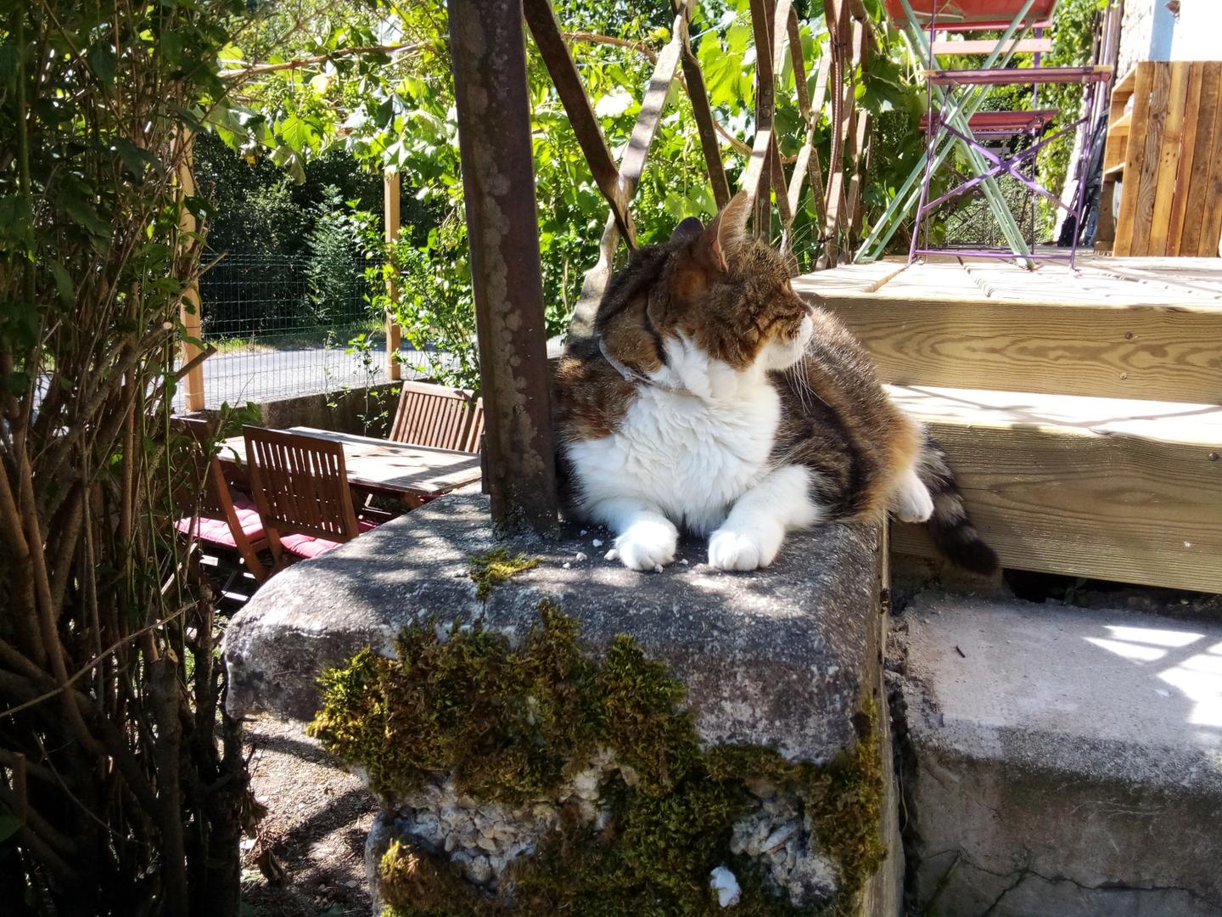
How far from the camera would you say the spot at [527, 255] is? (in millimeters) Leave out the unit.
1800

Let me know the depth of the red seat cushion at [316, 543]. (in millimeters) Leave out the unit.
4508

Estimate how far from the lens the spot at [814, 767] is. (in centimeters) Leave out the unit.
165.2

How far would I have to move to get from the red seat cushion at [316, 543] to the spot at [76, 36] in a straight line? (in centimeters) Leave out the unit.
294.7

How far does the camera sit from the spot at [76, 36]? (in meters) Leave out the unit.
1.723

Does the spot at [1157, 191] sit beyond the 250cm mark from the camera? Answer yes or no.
Yes.

